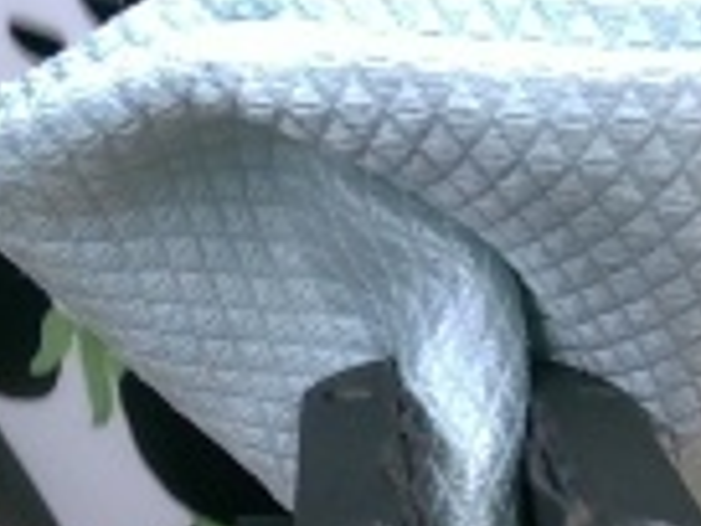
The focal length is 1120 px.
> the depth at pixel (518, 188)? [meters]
The depth is 0.082 meters.
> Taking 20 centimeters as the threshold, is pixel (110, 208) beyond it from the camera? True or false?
false
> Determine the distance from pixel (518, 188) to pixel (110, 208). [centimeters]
3.4 centimeters
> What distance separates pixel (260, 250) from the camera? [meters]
It's roughly 0.095 meters from the lens.
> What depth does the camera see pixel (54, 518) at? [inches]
Looks like 7.2 inches.
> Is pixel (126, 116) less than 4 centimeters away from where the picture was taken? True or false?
false
